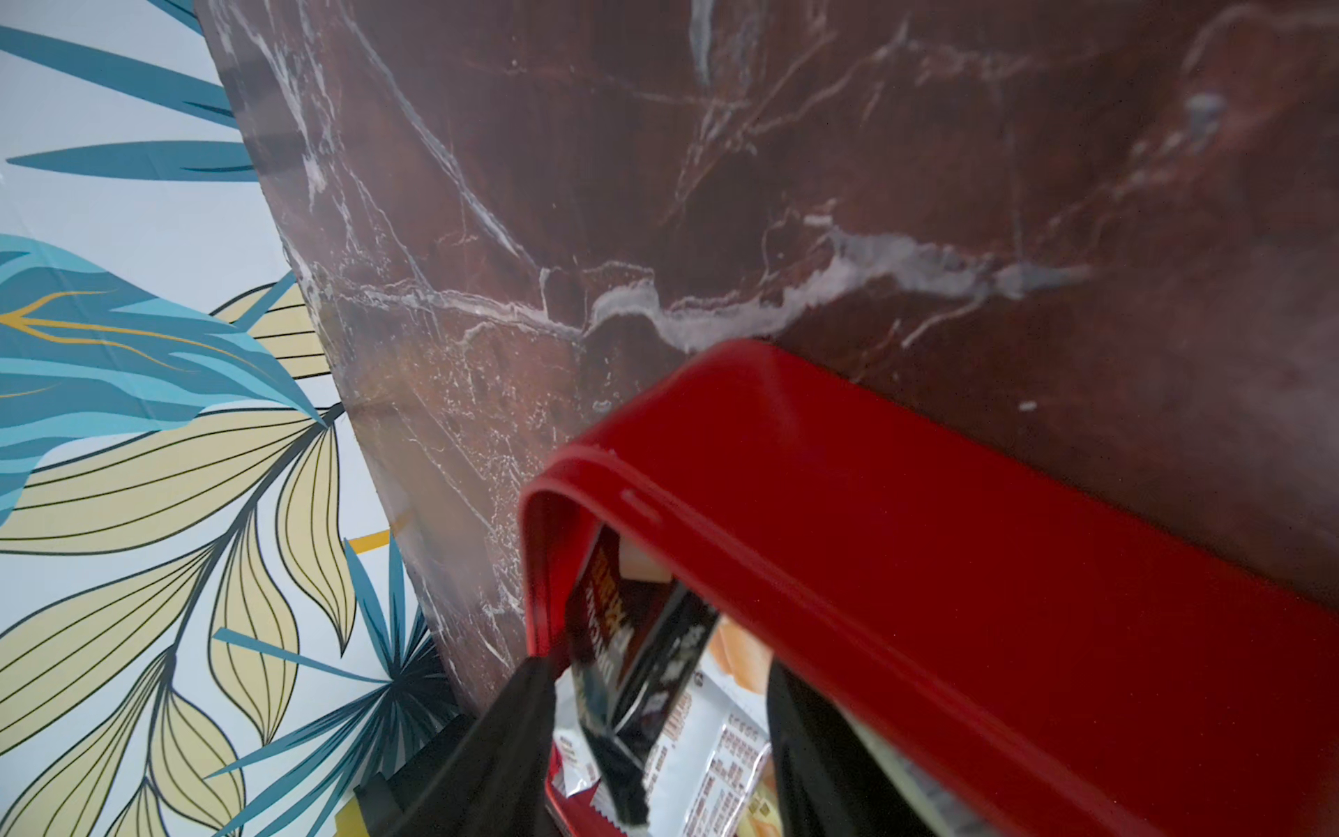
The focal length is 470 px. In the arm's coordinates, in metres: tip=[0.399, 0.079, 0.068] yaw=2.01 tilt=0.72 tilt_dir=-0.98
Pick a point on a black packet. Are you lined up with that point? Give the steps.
Black packet: pixel (637, 653)
Where the gripper would land if lowered vertically: (660, 679)
Error right in the picture: about -0.005 m
Error up in the picture: about 0.003 m
Picture right, in the arm's axes = (cos(yaw), sin(yaw)) = (cos(2.01), sin(2.01)) = (-0.425, 0.905)
Picture up, in the arm's axes = (-sin(yaw), cos(yaw)) = (-0.905, -0.425)
Move = error right * picture right + error up * picture up = -0.005 * (-0.425, 0.905) + 0.003 * (-0.905, -0.425) = (-0.001, -0.006) m
New position = tip + move = (0.399, 0.079) + (-0.001, -0.006) = (0.398, 0.073) m
Distance to move = sqrt((-0.001)^2 + (-0.006)^2) = 0.006 m
Lined up (within 0.02 m)? 0.006 < 0.02, so yes
